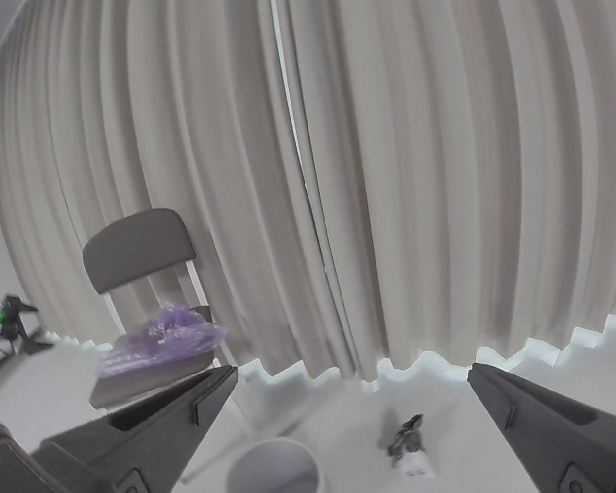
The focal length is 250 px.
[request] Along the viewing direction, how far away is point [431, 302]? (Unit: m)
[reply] Maybe 0.783m.
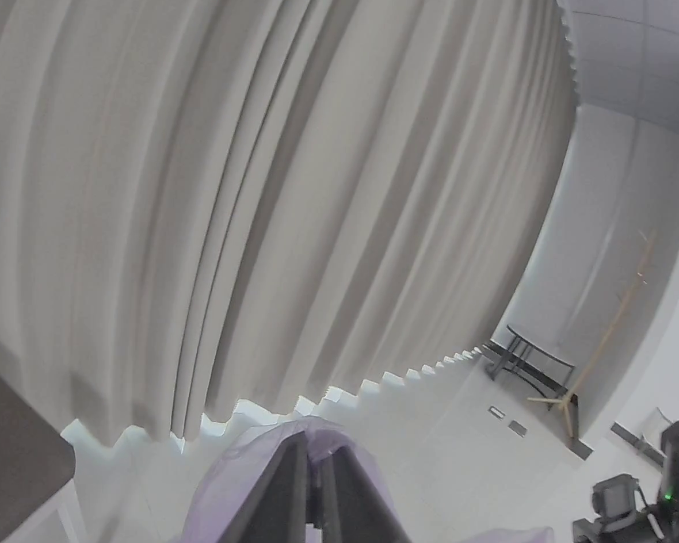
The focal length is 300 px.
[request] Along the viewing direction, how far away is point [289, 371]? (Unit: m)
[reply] Maybe 0.946m.
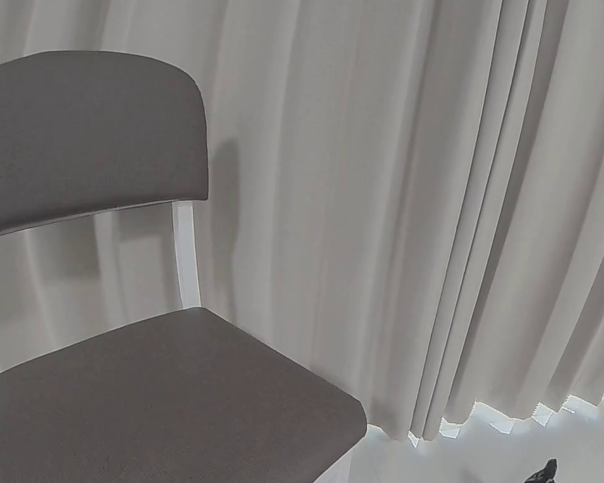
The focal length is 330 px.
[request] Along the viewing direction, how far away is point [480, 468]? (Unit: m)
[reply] Maybe 0.631m.
